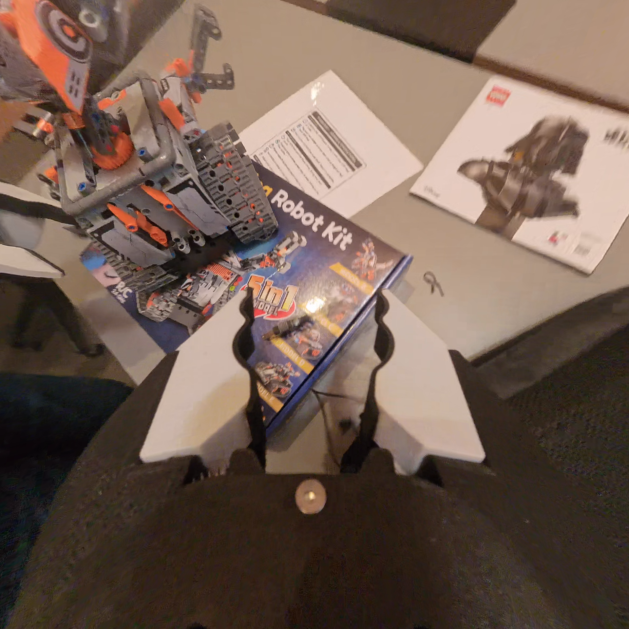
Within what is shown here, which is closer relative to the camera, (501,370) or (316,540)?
(316,540)

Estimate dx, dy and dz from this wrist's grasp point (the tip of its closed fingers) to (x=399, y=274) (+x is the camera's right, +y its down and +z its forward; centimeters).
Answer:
(7.7, -2.2, 8.9)

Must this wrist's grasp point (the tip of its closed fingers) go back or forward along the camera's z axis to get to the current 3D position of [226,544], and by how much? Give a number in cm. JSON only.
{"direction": "back", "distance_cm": 10.9}

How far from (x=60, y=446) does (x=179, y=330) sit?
1.039 ft

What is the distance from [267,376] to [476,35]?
50.0 centimetres

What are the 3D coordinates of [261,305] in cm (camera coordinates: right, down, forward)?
(-5.2, -0.8, 25.8)

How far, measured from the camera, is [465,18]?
1.156ft

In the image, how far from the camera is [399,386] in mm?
77

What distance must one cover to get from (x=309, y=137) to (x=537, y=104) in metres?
0.270

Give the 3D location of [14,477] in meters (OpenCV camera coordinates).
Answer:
(-0.329, 0.179, 0.289)

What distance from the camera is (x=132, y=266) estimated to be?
245 mm

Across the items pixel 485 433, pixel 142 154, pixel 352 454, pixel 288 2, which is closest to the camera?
pixel 485 433

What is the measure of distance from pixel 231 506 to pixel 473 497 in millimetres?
47

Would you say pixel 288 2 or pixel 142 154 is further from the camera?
pixel 288 2

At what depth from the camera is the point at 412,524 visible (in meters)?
0.046

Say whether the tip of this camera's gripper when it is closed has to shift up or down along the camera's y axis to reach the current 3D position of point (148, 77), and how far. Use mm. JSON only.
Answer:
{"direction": "up", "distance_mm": 159}

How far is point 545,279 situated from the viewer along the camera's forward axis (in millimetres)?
265

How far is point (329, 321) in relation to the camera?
24.2 centimetres

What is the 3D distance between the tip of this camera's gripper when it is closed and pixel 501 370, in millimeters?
163

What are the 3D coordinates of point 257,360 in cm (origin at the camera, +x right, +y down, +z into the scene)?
(-5.3, 4.3, 24.7)

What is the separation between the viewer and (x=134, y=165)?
0.602ft

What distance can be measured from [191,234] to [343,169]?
21.5cm

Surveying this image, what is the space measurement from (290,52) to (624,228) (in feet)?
1.610

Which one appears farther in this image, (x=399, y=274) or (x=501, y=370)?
(x=399, y=274)

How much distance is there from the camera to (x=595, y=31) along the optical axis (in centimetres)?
31.1

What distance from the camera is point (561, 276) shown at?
0.860 feet

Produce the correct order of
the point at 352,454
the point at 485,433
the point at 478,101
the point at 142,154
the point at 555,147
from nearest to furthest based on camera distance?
the point at 485,433 → the point at 142,154 → the point at 352,454 → the point at 555,147 → the point at 478,101
